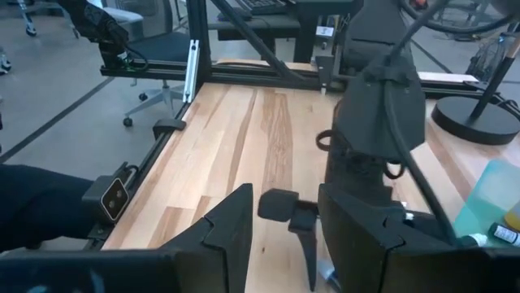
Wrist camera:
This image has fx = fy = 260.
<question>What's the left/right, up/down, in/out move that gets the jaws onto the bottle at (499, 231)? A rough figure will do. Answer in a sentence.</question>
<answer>Reaching the bottle at (499, 231) means the fingers travel 30 centimetres to the right, 16 centimetres down and 18 centimetres forward.</answer>
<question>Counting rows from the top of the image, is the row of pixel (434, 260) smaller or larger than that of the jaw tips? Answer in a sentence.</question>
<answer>The row number is larger for pixel (434, 260).</answer>
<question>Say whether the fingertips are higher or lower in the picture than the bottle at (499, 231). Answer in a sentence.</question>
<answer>The fingertips are higher in the picture.</answer>
